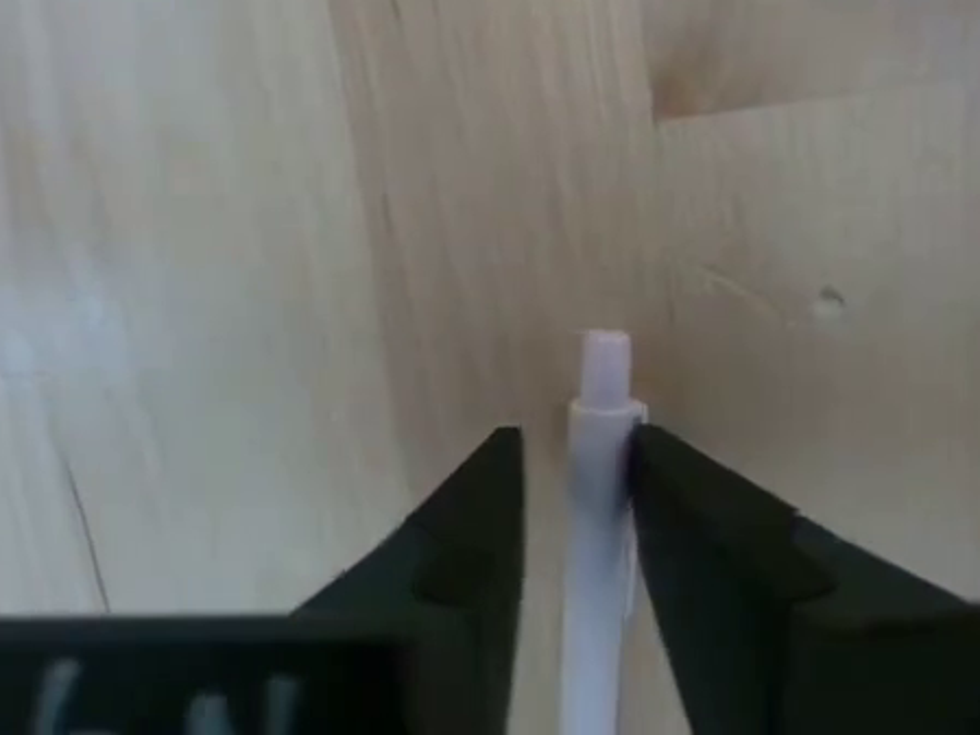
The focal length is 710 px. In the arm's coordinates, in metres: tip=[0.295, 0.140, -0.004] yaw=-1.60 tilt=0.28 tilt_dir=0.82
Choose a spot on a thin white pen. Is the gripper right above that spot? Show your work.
Thin white pen: at (601, 456)
Where the gripper would land: (584, 461)
Offset right in the image ≈ 0.002 m
Offset up in the image ≈ 0.001 m
Image right, in the arm's axes = (cos(yaw), sin(yaw)) = (cos(-1.60), sin(-1.60)) = (-0.029, -1.000)
Image up, in the arm's axes = (-sin(yaw), cos(yaw)) = (1.000, -0.029)
Move = offset right × image right + offset up × image up = 0.002 × (-0.029, -1.000) + 0.001 × (1.000, -0.029) = (0.001, -0.002) m
Target = tip + move = (0.295, 0.140) + (0.001, -0.002) = (0.296, 0.138) m
Distance to move = √(0.001² + (-0.002)²) = 0.002 m
Lined up (within 0.02 m)? 0.002 < 0.02, so yes
